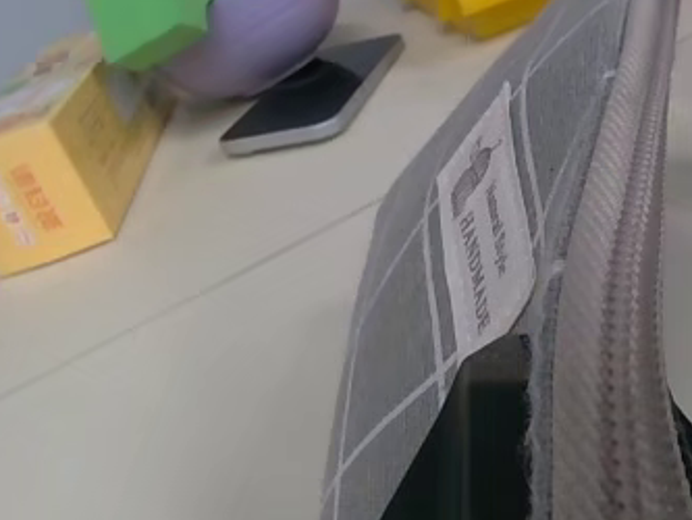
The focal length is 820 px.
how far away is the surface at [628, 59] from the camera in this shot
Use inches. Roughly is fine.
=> 4in
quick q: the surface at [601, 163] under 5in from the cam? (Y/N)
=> Y
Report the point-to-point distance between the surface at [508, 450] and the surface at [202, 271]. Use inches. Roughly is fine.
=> 11in
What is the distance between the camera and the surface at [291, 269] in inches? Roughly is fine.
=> 12in
